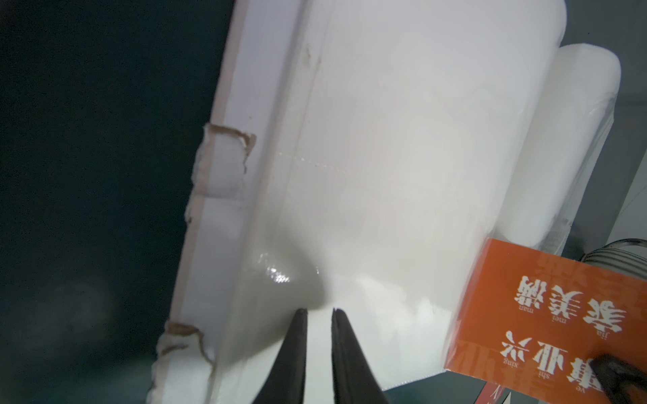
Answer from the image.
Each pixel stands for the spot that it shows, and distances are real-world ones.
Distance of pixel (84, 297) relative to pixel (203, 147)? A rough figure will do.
Roughly 50 mm
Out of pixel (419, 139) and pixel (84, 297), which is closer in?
Pixel (84, 297)
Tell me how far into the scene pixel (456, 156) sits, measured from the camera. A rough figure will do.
Roughly 117 mm
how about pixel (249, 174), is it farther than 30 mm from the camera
Yes
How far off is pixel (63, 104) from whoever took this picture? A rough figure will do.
Roughly 51 mm
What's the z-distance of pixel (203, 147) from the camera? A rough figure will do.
Roughly 63 mm
